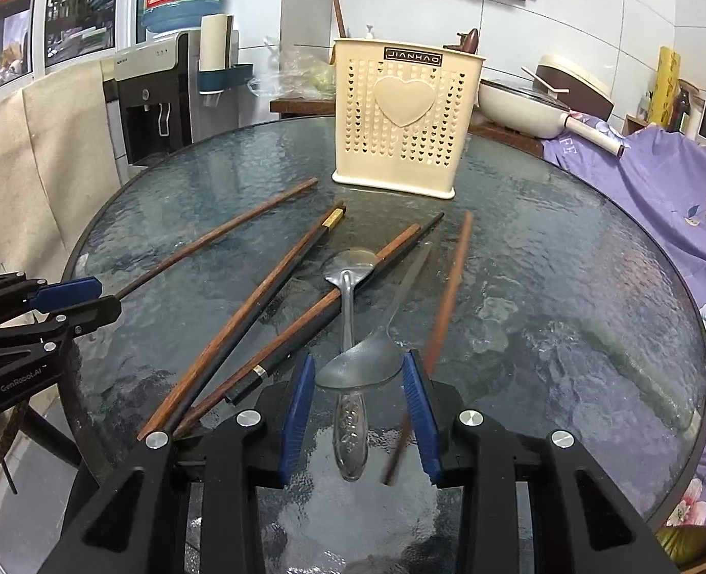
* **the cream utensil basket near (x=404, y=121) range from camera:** 11 inches.
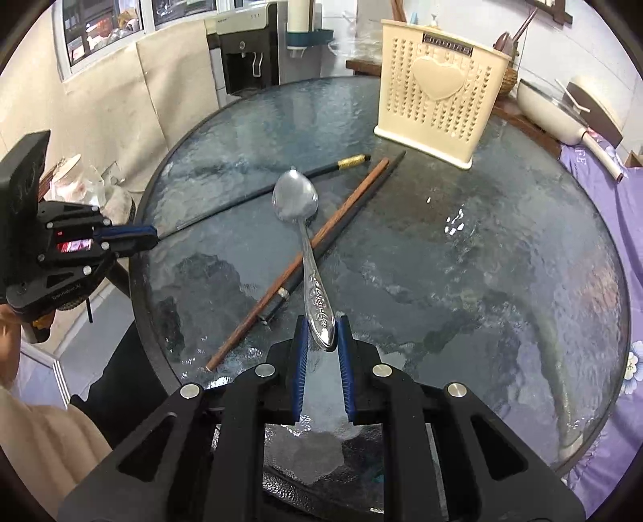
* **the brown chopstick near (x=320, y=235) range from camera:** 7 inches.
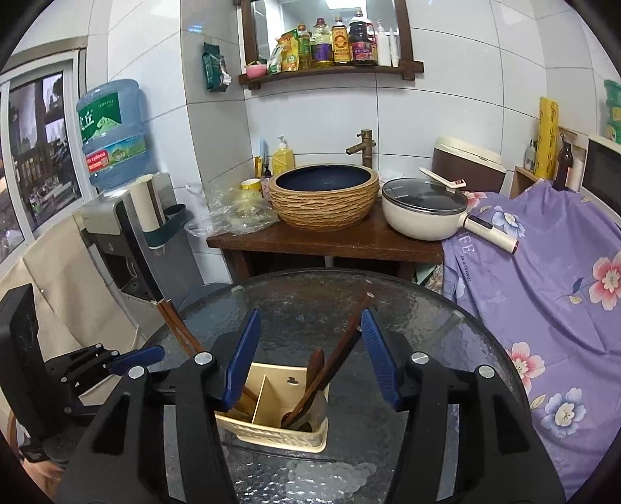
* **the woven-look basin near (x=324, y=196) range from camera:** 26 inches.
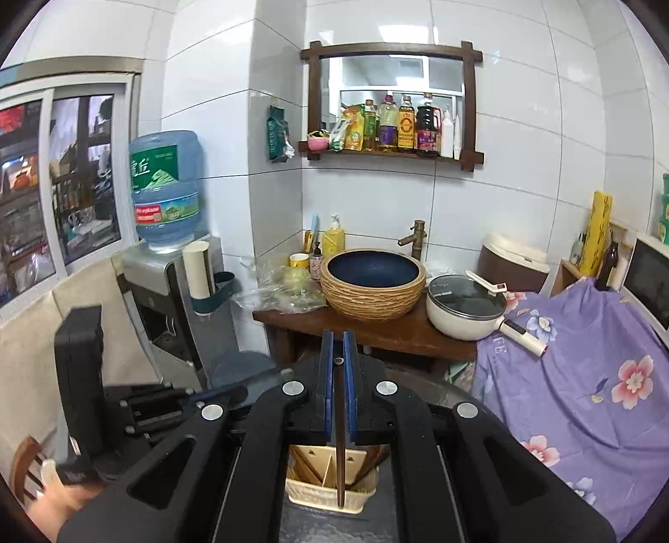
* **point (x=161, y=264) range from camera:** 27 inches.
